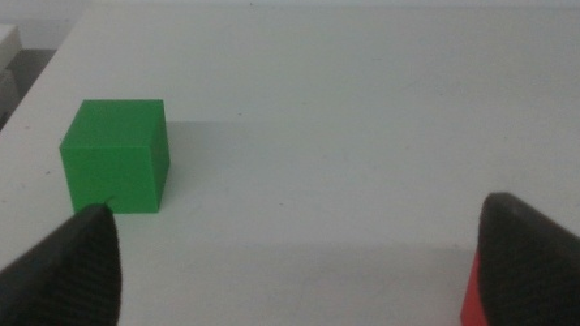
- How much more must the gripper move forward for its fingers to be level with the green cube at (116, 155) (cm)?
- 20.5 cm
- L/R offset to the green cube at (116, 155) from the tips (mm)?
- Left by 98 mm
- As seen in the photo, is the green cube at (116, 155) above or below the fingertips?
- Above
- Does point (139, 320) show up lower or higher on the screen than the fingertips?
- Lower
